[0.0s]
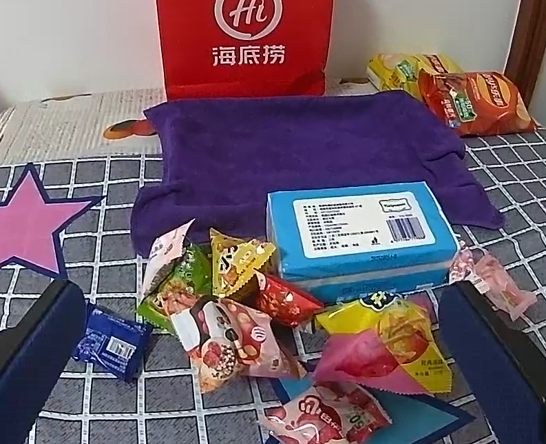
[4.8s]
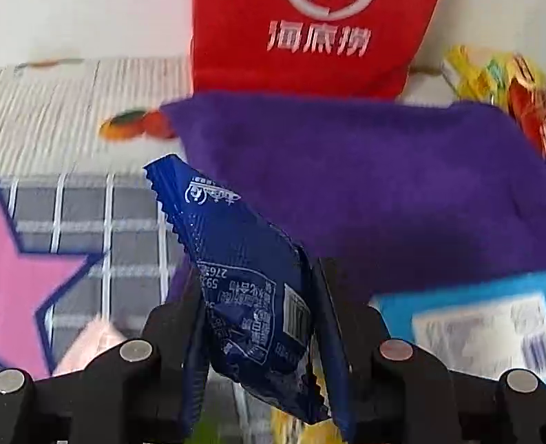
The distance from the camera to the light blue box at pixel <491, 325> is 0.244 metres.
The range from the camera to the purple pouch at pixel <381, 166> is 0.384 metres.
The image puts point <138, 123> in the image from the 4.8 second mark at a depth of 0.385 metres.
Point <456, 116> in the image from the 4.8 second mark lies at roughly 0.414 metres from the camera.
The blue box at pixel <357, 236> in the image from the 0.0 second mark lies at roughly 0.343 metres from the camera.
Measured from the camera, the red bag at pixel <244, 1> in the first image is 0.464 metres away.
